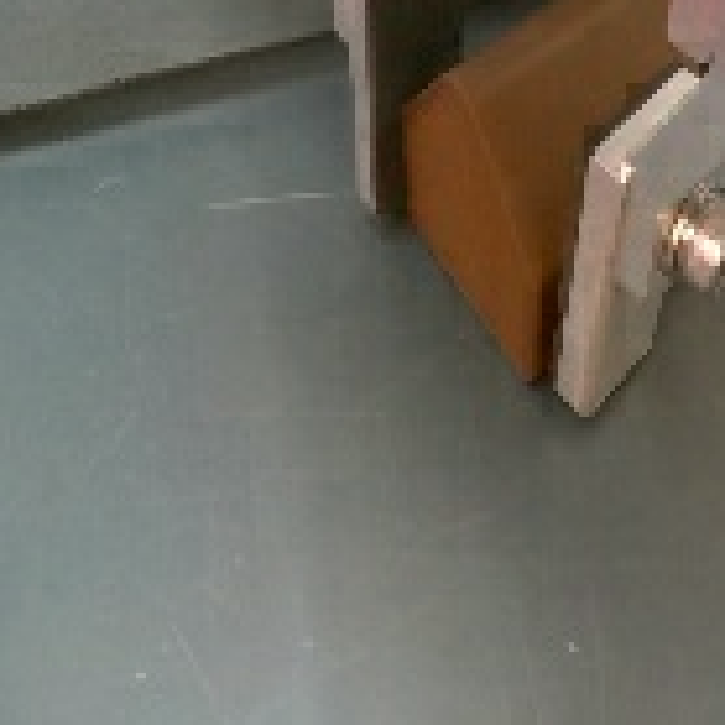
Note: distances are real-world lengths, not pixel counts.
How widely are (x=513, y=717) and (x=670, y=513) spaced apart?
0.036 m

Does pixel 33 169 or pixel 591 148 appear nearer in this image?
pixel 591 148

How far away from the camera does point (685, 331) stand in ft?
0.470

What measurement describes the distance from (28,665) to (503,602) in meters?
0.076

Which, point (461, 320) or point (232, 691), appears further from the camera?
point (461, 320)

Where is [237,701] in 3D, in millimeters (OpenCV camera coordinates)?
(-19, 39, 125)

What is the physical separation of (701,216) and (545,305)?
0.105ft

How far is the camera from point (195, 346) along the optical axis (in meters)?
0.158

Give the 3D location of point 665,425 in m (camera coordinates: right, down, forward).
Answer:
(0.052, 0.008, 0.135)

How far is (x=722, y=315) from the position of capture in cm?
14.3

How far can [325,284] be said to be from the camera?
16.1 centimetres

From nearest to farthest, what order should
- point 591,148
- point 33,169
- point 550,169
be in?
point 591,148 < point 550,169 < point 33,169

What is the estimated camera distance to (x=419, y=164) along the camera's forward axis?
154 millimetres

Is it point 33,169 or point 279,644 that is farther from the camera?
point 33,169

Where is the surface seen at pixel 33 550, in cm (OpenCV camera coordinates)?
(-5.5, 2.4, 14.3)

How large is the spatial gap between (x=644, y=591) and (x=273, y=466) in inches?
2.51

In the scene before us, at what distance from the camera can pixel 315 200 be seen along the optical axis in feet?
0.562

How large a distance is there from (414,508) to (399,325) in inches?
1.16

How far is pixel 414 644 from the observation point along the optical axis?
125 millimetres

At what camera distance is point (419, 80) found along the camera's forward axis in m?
0.155

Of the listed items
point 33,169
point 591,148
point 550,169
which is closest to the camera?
point 591,148

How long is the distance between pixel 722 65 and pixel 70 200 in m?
0.135

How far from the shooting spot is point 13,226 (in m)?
0.181
